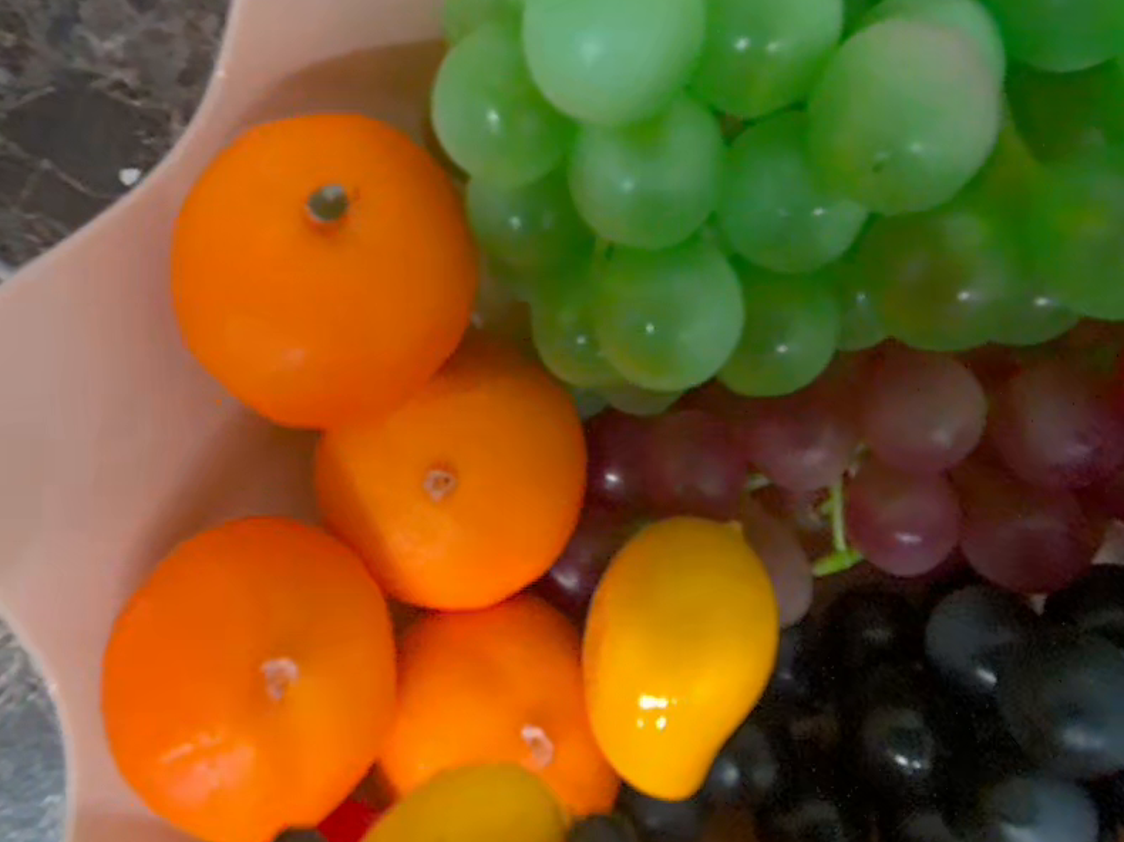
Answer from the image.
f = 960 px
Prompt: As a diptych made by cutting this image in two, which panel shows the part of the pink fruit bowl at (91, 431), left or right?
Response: left

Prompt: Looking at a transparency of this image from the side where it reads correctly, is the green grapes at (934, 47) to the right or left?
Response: right

